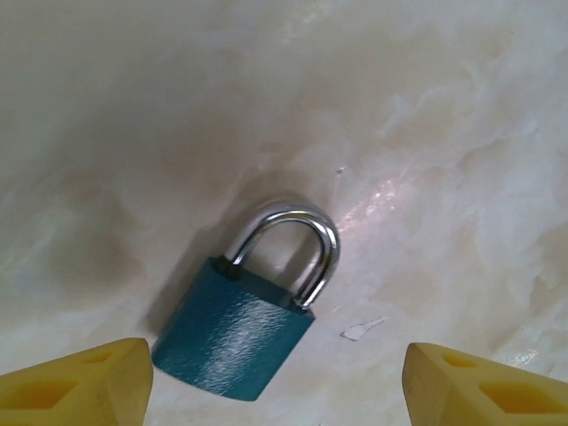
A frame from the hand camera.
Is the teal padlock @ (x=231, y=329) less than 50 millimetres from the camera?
No
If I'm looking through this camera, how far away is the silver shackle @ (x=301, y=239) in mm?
117
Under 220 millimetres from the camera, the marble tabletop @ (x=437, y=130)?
Yes
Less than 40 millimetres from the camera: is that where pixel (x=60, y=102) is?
No
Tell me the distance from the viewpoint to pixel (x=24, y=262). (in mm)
100
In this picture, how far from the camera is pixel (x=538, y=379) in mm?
72
